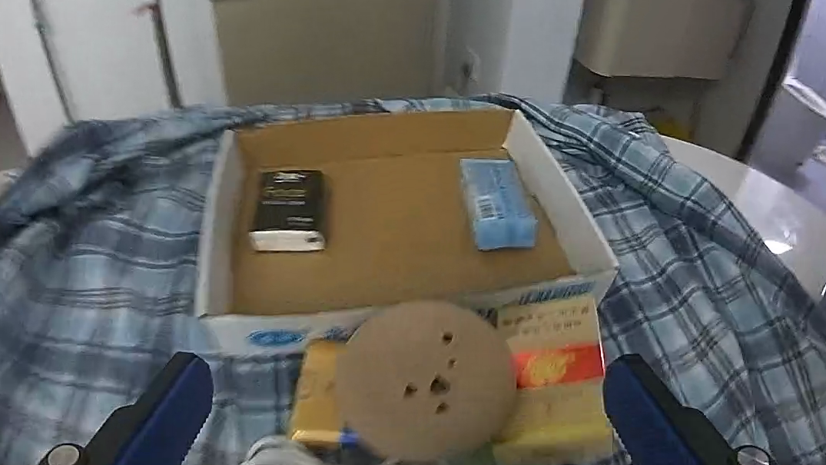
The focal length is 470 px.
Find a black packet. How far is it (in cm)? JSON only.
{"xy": [290, 210], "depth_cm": 31.8}
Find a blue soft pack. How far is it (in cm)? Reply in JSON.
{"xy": [498, 202], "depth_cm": 32.6}
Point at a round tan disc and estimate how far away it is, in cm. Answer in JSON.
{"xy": [429, 383], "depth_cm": 20.3}
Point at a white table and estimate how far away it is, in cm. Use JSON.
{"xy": [763, 202], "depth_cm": 40.8}
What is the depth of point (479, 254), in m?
0.324
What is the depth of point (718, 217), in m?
0.327
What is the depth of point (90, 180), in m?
0.312
